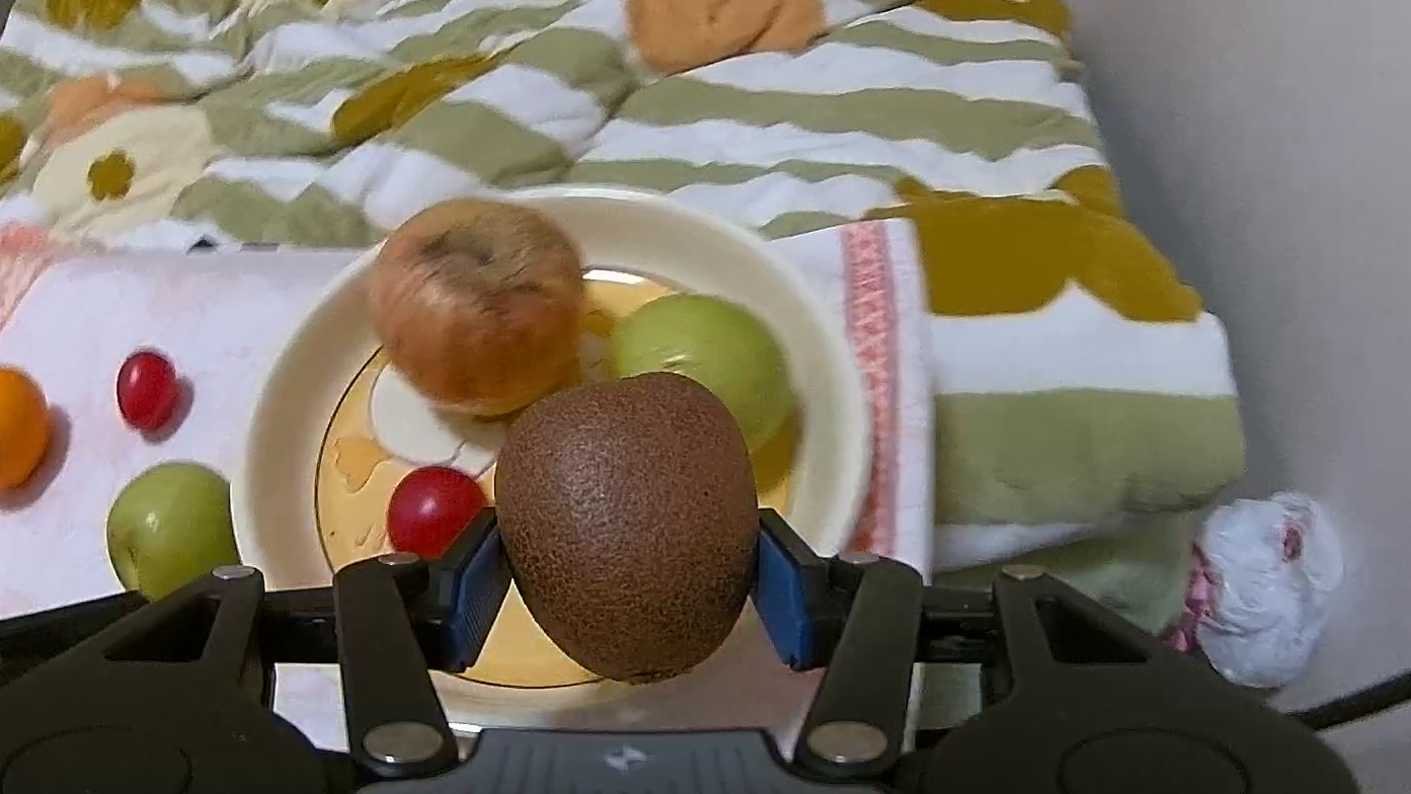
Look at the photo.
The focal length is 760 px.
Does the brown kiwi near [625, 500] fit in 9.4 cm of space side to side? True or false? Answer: true
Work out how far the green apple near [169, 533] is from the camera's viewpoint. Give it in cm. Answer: 19.6 cm.
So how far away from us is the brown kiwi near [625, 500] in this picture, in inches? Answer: Looks like 4.6 in.
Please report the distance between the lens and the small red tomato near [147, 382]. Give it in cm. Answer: 26.8 cm from the camera.
